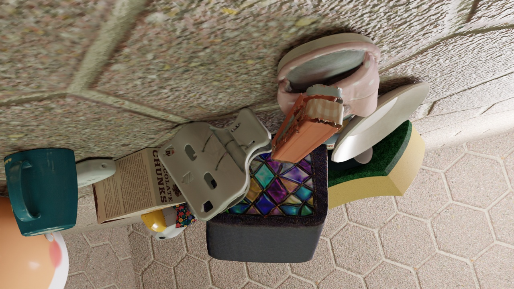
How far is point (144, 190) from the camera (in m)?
0.626
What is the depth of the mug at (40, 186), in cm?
47.8
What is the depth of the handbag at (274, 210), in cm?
60.7
